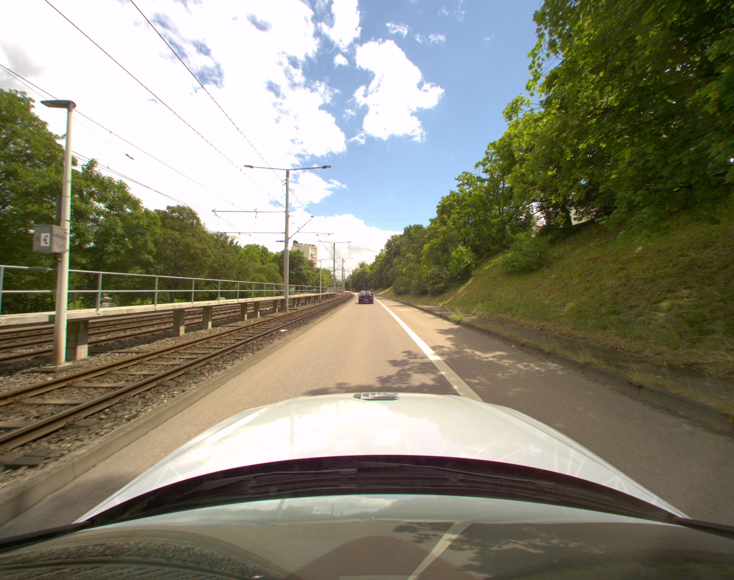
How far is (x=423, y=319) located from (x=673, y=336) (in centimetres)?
917

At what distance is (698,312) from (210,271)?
4036 cm

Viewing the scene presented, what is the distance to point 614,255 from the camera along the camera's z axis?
10288 mm

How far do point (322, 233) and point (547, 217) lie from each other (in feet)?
55.2

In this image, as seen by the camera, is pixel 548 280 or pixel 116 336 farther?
pixel 548 280

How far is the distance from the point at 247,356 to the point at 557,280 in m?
11.9

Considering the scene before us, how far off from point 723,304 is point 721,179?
3.26 metres

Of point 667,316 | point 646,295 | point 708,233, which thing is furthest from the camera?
point 708,233

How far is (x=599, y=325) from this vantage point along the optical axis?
706 centimetres

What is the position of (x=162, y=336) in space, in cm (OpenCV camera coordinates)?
(-717, 162, 940)

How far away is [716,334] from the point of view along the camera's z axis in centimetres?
481

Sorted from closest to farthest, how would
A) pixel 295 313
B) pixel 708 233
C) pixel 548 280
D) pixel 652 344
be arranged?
pixel 652 344 < pixel 708 233 < pixel 548 280 < pixel 295 313

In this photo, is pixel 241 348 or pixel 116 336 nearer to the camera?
pixel 241 348

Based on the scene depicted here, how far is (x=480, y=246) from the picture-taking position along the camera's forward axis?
35.3 m

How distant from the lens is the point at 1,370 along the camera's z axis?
531cm

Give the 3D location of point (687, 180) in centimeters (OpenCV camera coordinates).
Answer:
(524, -176, 455)

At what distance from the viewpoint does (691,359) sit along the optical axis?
182 inches

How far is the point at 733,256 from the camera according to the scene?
6.36 meters

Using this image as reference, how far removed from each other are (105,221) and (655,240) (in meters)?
28.2

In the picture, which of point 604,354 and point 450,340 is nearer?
point 604,354

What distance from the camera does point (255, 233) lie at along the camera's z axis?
2067 cm

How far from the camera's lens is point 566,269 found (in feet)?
39.0

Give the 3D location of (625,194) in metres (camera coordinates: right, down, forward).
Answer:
(5.61, -2.07, 6.09)
